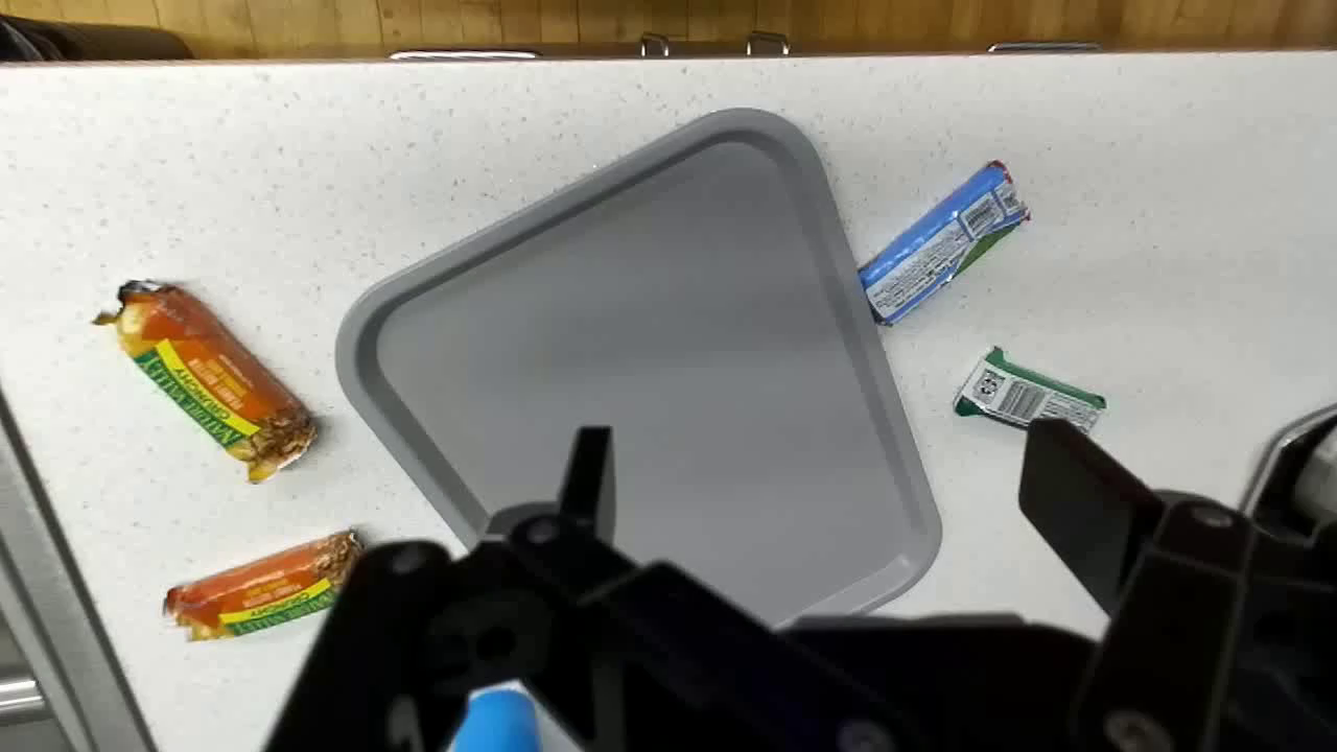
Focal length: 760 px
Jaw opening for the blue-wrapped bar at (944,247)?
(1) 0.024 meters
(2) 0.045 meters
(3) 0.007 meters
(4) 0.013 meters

(2)

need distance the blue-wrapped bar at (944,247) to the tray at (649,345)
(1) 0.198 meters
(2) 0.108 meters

(1)

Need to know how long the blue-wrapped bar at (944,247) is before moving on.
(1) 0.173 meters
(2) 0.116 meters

(2)

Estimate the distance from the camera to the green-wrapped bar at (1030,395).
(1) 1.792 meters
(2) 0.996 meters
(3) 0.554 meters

(3)

